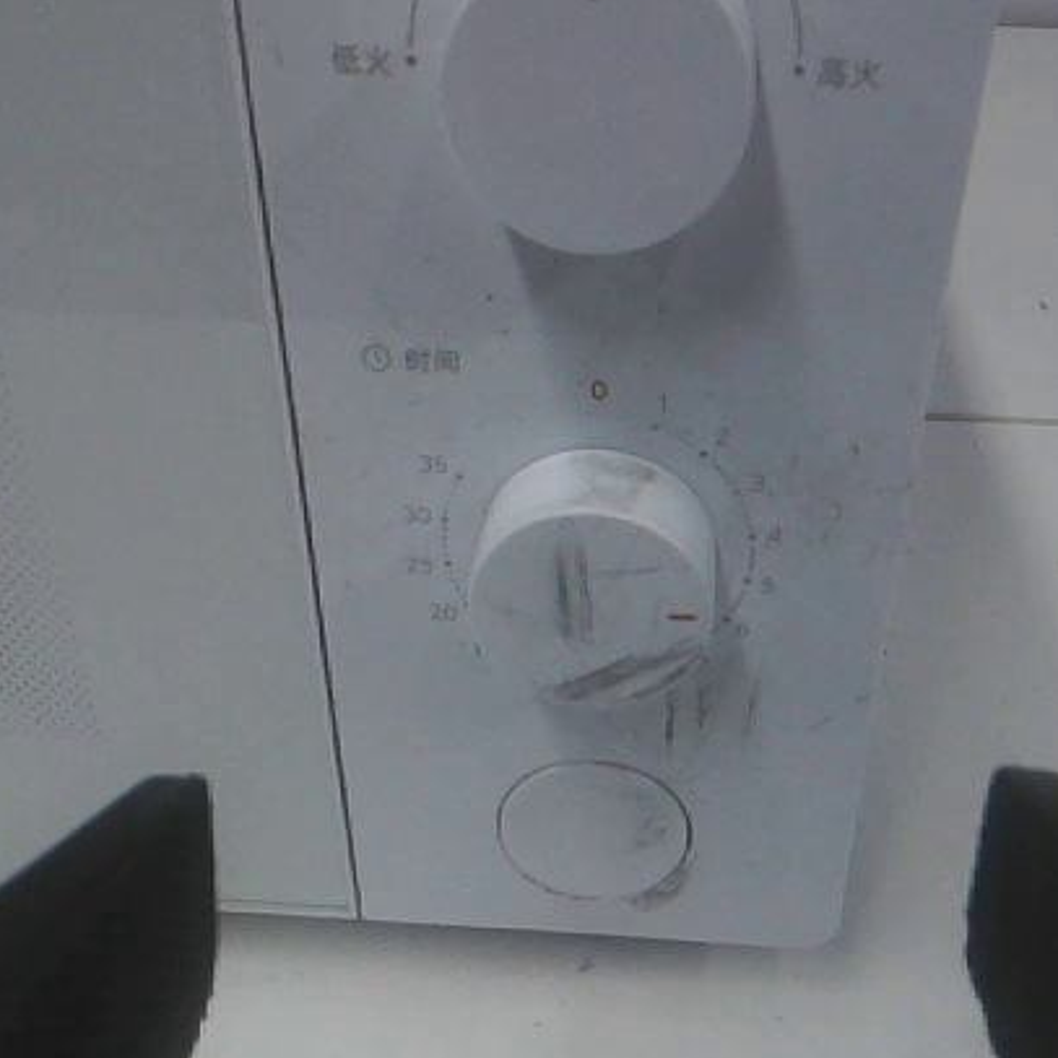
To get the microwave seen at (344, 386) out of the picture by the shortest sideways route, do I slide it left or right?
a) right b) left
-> b) left
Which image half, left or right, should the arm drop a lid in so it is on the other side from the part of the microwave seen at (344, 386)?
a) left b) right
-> b) right
